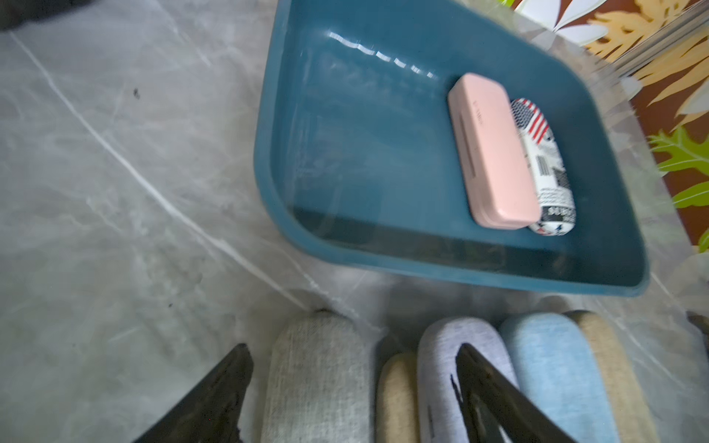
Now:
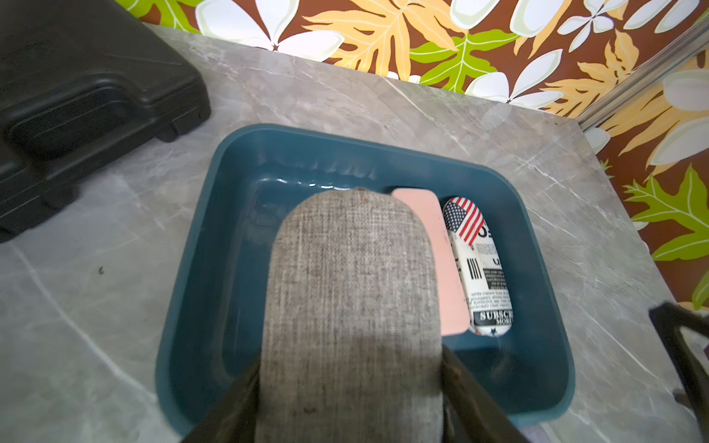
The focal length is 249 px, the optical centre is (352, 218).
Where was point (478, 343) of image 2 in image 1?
[535, 243]
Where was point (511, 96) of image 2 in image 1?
[557, 26]
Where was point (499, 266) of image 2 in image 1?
[563, 169]
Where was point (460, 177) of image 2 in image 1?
[534, 72]
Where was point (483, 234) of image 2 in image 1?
[548, 137]
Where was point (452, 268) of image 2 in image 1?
[521, 163]
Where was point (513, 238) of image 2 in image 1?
[580, 143]
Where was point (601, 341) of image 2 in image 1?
hidden
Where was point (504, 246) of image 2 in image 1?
[566, 153]
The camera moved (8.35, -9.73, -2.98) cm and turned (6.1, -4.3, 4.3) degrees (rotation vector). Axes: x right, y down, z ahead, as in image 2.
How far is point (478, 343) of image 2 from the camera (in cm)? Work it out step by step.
Match in image 1: (535, 243)
Lens distortion: small, but non-square pixels can throw off triangulation
Depth ~ 29.2 cm
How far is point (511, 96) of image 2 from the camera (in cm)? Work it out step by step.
Match in image 1: (557, 26)
Lens distortion: small, but non-square pixels can throw off triangulation
Depth ~ 55.1 cm
